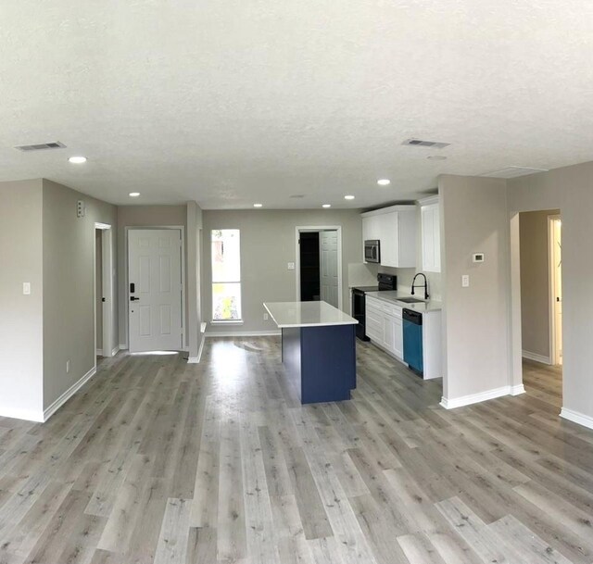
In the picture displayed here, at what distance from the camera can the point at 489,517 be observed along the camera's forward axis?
2270 millimetres

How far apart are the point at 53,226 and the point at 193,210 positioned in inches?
80.6

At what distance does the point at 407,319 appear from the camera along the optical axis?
5023 millimetres

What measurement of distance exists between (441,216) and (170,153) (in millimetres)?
2658

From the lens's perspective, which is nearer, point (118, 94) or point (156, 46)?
point (156, 46)

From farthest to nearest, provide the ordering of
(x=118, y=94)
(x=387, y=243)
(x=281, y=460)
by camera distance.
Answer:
1. (x=387, y=243)
2. (x=281, y=460)
3. (x=118, y=94)

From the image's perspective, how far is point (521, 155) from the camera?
124 inches

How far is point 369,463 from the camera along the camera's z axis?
2.89 meters

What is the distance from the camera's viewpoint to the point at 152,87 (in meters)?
1.81

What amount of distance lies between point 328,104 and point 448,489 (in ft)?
8.16

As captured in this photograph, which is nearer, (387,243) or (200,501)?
(200,501)

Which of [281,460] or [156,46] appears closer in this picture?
[156,46]

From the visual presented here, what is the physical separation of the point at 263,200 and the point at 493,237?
10.2ft

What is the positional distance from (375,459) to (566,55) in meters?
2.69

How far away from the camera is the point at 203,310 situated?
721cm

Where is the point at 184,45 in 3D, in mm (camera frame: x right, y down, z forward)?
(-421, -891, 1470)

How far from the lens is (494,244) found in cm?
412

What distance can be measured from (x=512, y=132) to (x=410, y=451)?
7.95 feet

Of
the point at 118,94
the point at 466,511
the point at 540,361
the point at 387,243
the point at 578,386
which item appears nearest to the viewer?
the point at 118,94

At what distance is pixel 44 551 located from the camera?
6.74 ft

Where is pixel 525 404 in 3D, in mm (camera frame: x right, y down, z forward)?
(2340, 1248, 3979)

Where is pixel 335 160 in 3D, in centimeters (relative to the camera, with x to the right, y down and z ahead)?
(33, -102, 329)

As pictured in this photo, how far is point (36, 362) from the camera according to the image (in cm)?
376
